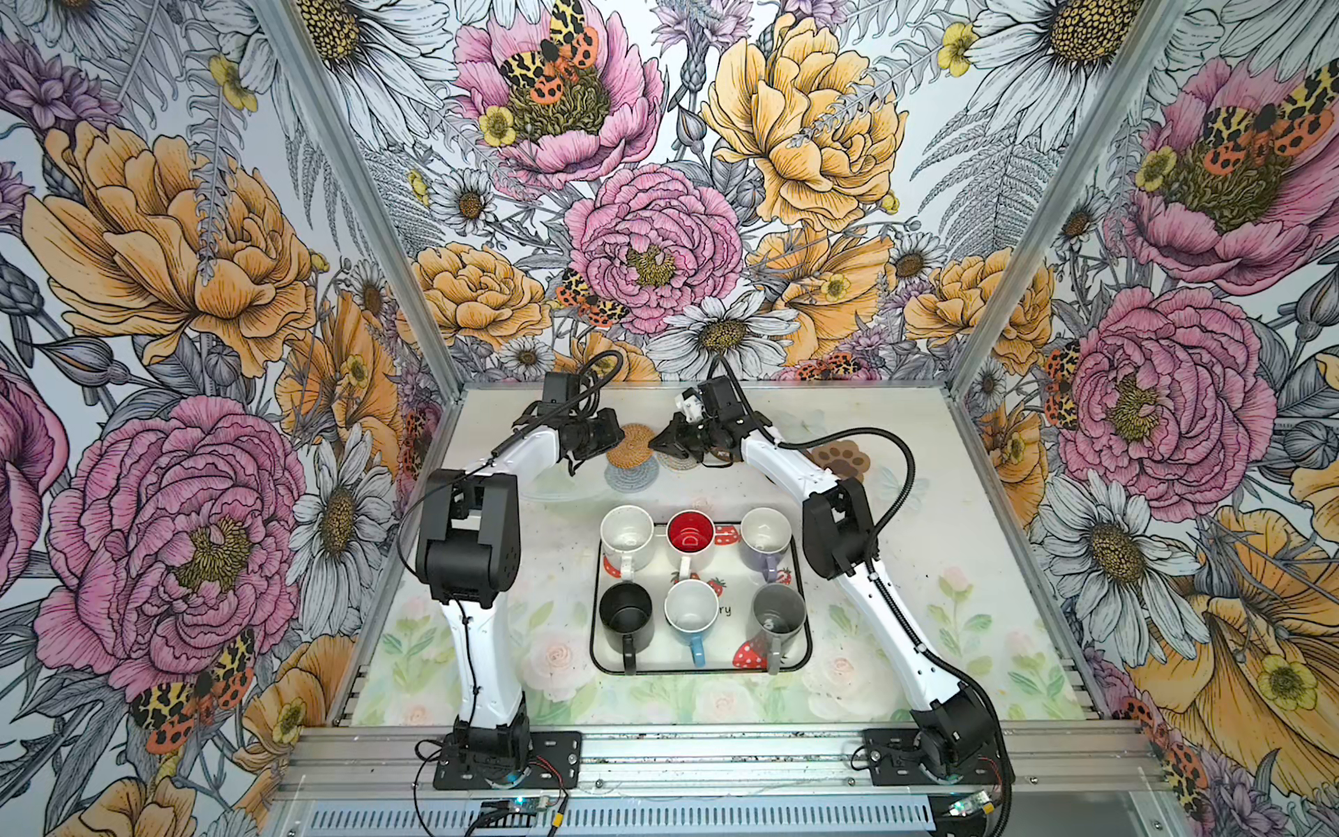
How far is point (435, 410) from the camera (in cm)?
122.5
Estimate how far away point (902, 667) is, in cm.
70.1
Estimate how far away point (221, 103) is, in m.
0.654
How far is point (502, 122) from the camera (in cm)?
86.2
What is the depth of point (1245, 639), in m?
0.640
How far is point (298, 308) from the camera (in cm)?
78.1
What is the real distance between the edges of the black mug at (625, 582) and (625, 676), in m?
0.133
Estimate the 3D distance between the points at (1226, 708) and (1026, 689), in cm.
22.2
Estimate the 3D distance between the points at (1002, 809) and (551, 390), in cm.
85.1
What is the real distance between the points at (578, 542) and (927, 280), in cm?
87.1
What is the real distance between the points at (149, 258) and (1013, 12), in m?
1.139
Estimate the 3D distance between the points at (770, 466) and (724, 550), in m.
0.217
